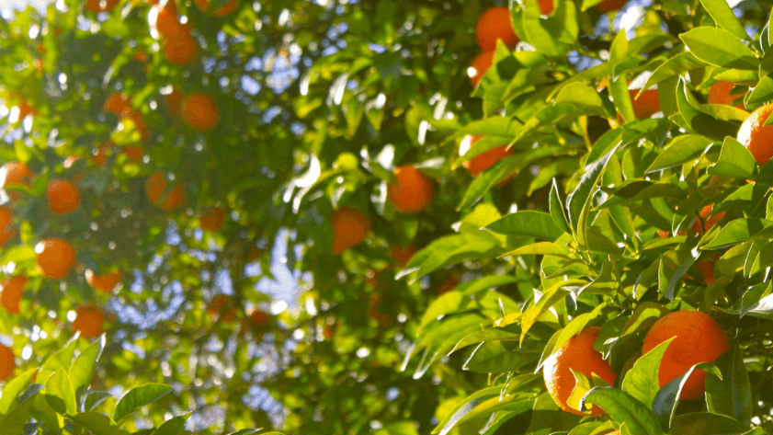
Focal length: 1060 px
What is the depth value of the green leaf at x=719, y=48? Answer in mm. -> ~864 millimetres
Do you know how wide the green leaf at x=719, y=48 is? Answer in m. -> ~0.029 metres
